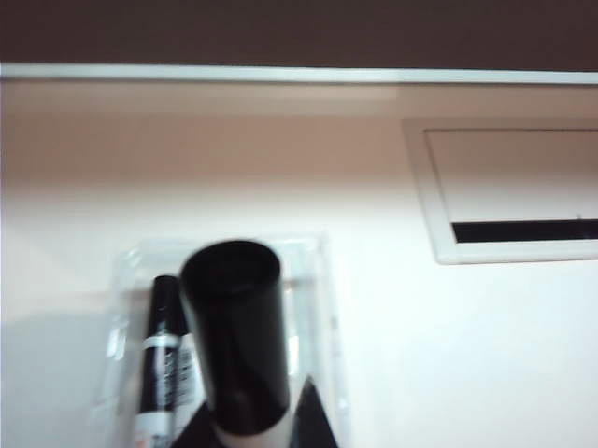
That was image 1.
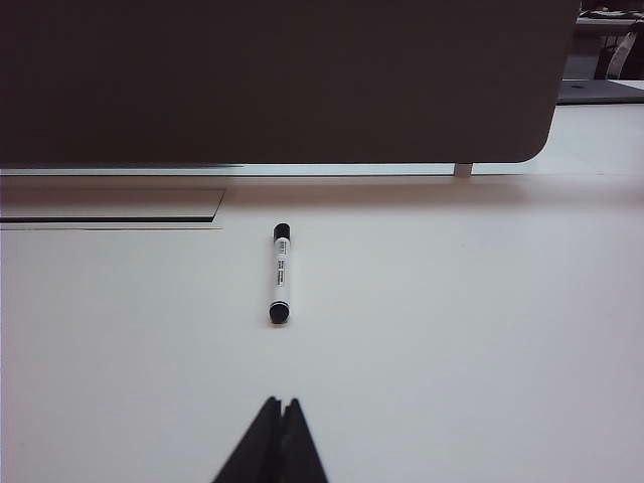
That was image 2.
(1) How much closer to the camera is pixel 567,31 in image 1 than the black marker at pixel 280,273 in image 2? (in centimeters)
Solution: 10.2 cm
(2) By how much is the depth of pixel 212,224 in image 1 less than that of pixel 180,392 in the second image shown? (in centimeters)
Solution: 4.1 cm
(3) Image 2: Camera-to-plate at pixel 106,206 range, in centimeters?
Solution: Roughly 53.6 cm
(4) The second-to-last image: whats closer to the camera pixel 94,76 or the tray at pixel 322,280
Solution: The tray at pixel 322,280
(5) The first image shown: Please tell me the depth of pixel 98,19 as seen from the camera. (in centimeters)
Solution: Roughly 25.6 cm
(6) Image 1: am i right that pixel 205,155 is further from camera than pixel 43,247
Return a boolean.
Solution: True
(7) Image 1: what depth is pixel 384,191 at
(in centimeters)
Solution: Roughly 27.4 cm
